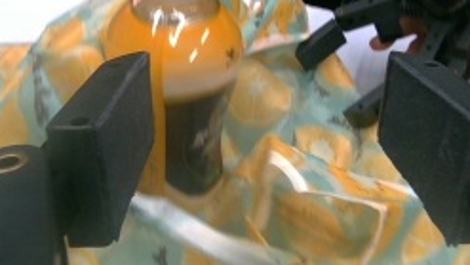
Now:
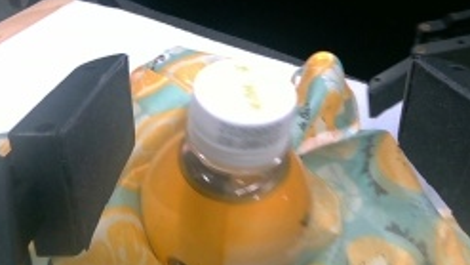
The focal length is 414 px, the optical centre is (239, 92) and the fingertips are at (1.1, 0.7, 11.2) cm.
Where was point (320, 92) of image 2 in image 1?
out of view
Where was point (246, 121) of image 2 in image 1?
out of view
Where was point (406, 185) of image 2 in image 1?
[343, 86]
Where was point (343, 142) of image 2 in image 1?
[293, 44]
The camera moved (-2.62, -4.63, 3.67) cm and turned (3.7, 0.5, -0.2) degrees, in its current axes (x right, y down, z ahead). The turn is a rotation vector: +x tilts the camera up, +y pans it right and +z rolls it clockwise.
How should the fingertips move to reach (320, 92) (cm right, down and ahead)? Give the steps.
Match in image 1: out of view, so can't triangulate
Depth ≈ 25.2 cm
Right of the camera = (x − centre x) × depth / focal length = (320 − 239) × 25.2 / 414 = 4.9 cm
Down from the camera = (y − centre y) × depth / focal length = (92 − 92) × 25.2 / 414 = 0.0 cm
Offset = (right, down, depth) − fingertips = (4.9, 0.0, 25.2) − (1.1, 0.7, 11.2) = (3.8, -0.7, 14.0) cm
Would the fingertips close on that exact spot? no
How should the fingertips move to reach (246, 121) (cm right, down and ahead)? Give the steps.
Match in image 1: out of view, so can't triangulate
Depth ≈ 10.8 cm
Right of the camera = (x − centre x) × depth / focal length = (246 − 239) × 10.8 / 414 = 0.2 cm
Down from the camera = (y − centre y) × depth / focal length = (121 − 92) × 10.8 / 414 = 0.8 cm
Offset = (right, down, depth) − fingertips = (0.2, 0.8, 10.8) − (1.1, 0.7, 11.2) = (-0.9, 0.1, -0.4) cm
Would the fingertips close on that exact spot? yes
